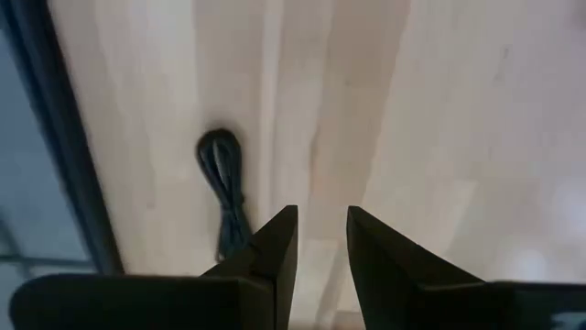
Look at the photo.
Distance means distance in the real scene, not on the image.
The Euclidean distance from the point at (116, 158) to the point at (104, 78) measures 66 millimeters.
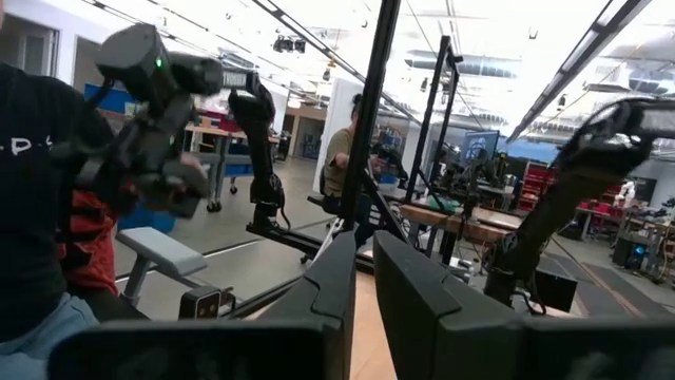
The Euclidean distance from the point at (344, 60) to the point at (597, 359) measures 5574 millimeters.
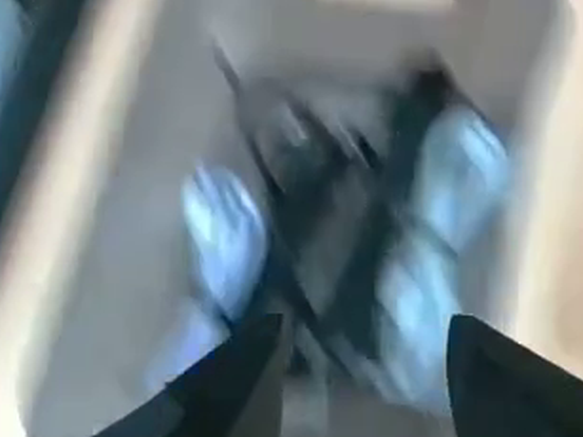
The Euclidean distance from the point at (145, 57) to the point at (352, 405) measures 187 millimeters.
